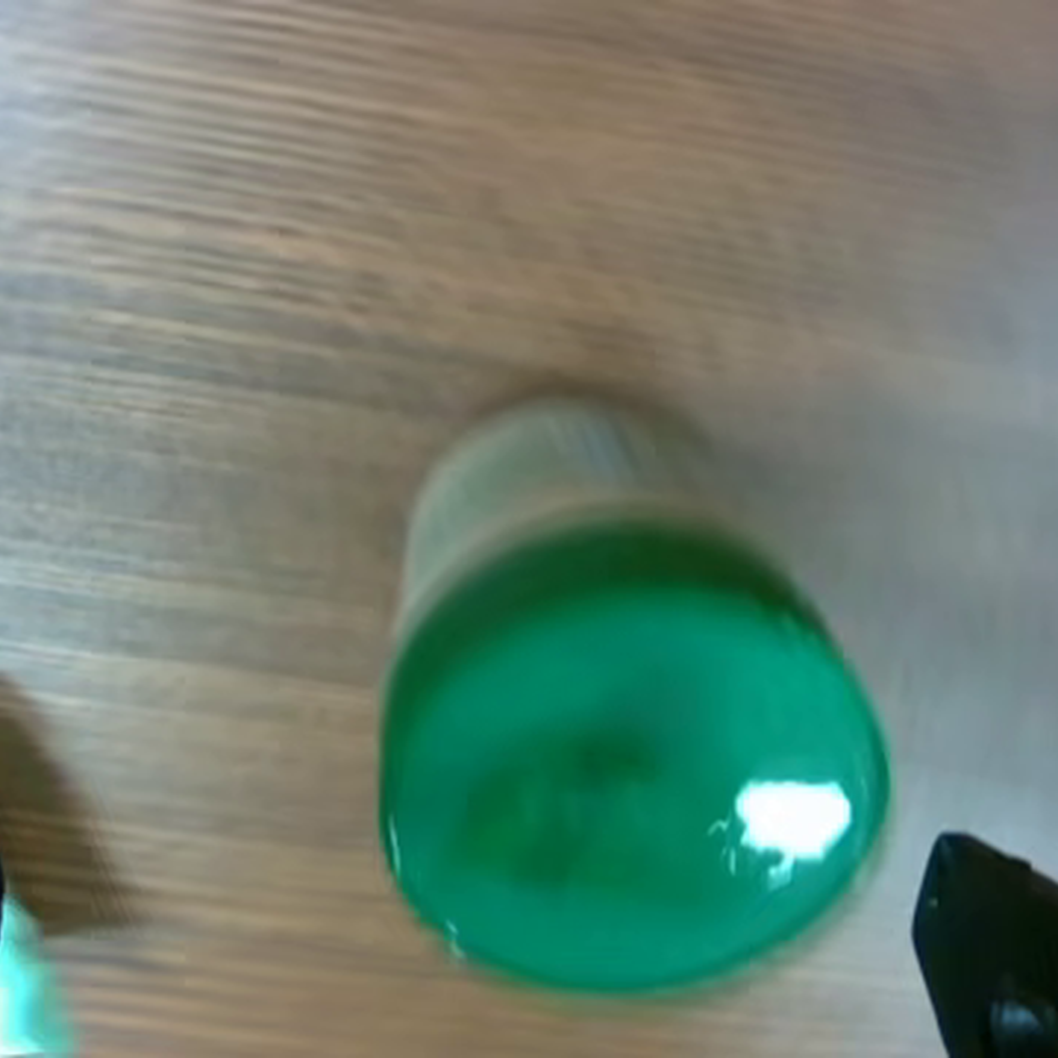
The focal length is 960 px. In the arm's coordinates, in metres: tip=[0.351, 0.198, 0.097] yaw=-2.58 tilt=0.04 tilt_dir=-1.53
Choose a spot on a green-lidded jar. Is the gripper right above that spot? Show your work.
Green-lidded jar: pixel (639, 789)
Spot straight below the gripper: (455, 753)
Error right in the picture ≈ 0.021 m
Error up in the picture ≈ -0.004 m
Picture right, in the arm's axes = (cos(yaw), sin(yaw)) = (cos(-2.58), sin(-2.58)) = (-0.846, -0.533)
Picture up, in the arm's axes = (-sin(yaw), cos(yaw)) = (0.533, -0.846)
Move = error right * picture right + error up * picture up = 0.021 * (-0.846, -0.533) + (-0.004) * (0.533, -0.846) = (-0.020, -0.008) m
Target = tip + move = (0.351, 0.198) + (-0.020, -0.008) = (0.331, 0.190) m
Distance to move = sqrt((-0.020)^2 + (-0.008)^2) = 0.022 m
Lined up (within 0.02 m)? 0.022 >= 0.02, so no
